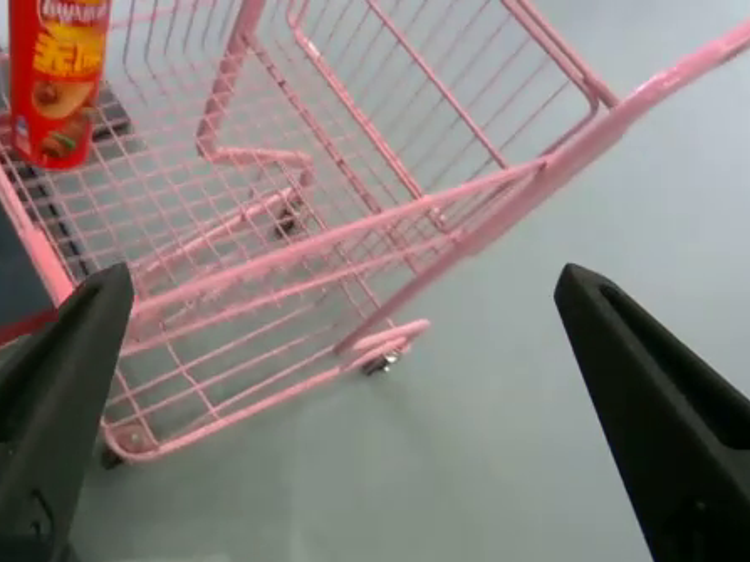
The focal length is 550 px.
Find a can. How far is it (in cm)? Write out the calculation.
Location: (59, 76)
Opposite edges: (10, 85), (98, 85)
Span in the image = 98 − 10 = 88 px
Actual span ≈ 6.5 cm
Depth = focal length × actual span ÷ span in the image = 550 × 6.5 ÷ 88 = 40.6 cm
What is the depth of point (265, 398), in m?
1.058
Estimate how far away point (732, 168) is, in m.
1.643
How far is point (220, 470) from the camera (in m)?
1.017
